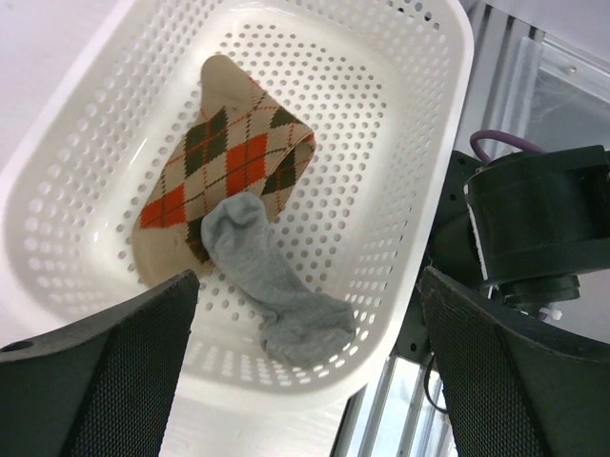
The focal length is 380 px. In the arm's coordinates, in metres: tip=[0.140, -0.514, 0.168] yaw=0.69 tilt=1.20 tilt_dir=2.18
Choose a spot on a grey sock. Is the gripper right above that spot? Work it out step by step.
Grey sock: pixel (310, 326)
Going straight down, the gripper lands at: (273, 311)
Error right in the image ≈ 0.024 m
Error up in the image ≈ -0.012 m
Image right, in the arm's axes = (cos(yaw), sin(yaw)) = (cos(0.69), sin(0.69)) = (0.771, 0.637)
Image up, in the arm's axes = (-sin(yaw), cos(yaw)) = (-0.637, 0.771)
Move = error right × image right + error up × image up = 0.024 × (0.771, 0.637) + (-0.012) × (-0.637, 0.771) = (0.026, 0.006) m
Target = tip + move = (0.140, -0.514) + (0.026, 0.006) = (0.166, -0.508) m
Distance to move = √(0.026² + 0.006²) = 0.027 m
Lined up (within 0.02 m)? 0.027 ≥ 0.02, so no
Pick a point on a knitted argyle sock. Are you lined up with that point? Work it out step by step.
Knitted argyle sock: pixel (244, 143)
Going straight down, the gripper lands at: (273, 311)
Error right in the image ≈ -0.027 m
Error up in the image ≈ 0.124 m
Image right, in the arm's axes = (cos(yaw), sin(yaw)) = (cos(0.69), sin(0.69)) = (0.771, 0.637)
Image up, in the arm's axes = (-sin(yaw), cos(yaw)) = (-0.637, 0.771)
Move = error right × image right + error up × image up = -0.027 × (0.771, 0.637) + 0.124 × (-0.637, 0.771) = (-0.100, 0.078) m
Target = tip + move = (0.140, -0.514) + (-0.100, 0.078) = (0.040, -0.436) m
Distance to move = √((-0.100)² + 0.078²) = 0.127 m
Lined up (within 0.02 m)? 0.127 ≥ 0.02, so no
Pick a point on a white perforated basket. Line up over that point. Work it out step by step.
White perforated basket: pixel (372, 71)
Going straight down, the gripper lands at: (273, 311)
Error right in the image ≈ 0.092 m
Error up in the image ≈ 0.234 m
Image right, in the arm's axes = (cos(yaw), sin(yaw)) = (cos(0.69), sin(0.69)) = (0.771, 0.637)
Image up, in the arm's axes = (-sin(yaw), cos(yaw)) = (-0.637, 0.771)
Move = error right × image right + error up × image up = 0.092 × (0.771, 0.637) + 0.234 × (-0.637, 0.771) = (-0.078, 0.239) m
Target = tip + move = (0.140, -0.514) + (-0.078, 0.239) = (0.062, -0.275) m
Distance to move = √((-0.078)² + 0.239²) = 0.251 m
Already lined up (within 0.02 m)? 0.251 ≥ 0.02, so no
